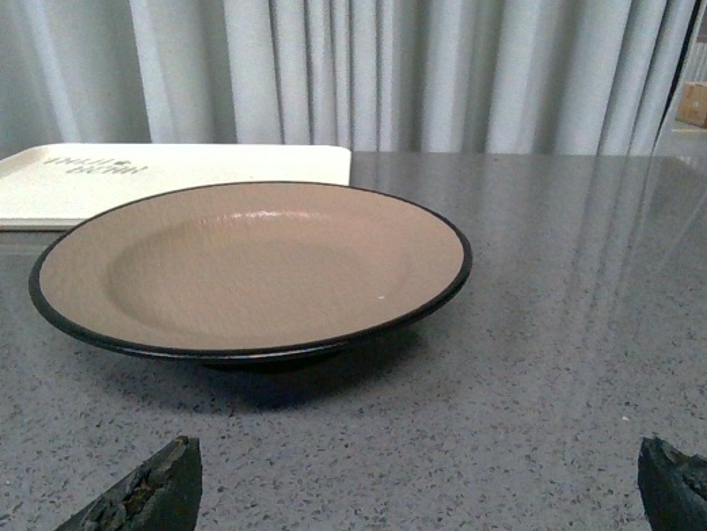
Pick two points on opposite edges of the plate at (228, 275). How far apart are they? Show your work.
Real size ≈ 20.6 cm
Edge pixels: (31, 273), (468, 273)
Apparent size = 468 - 31 = 437 px
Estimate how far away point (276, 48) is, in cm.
64.6
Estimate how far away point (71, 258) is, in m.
0.28
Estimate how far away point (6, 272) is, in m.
0.38
